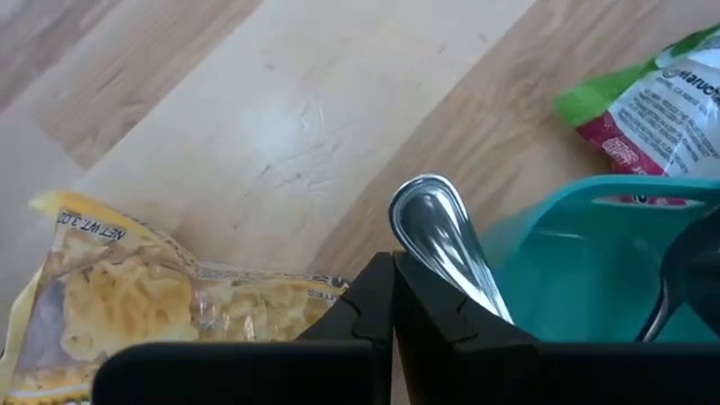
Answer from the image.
Of the silver spoon at pixel x=442, y=242 and the teal tray at pixel x=585, y=270, the shallower in depth is the silver spoon.
The distance separating the silver spoon at pixel x=442, y=242 and the teal tray at pixel x=585, y=270 is roughly 9 cm.
The range from the camera to the spot at pixel x=374, y=190 is 16 cm.
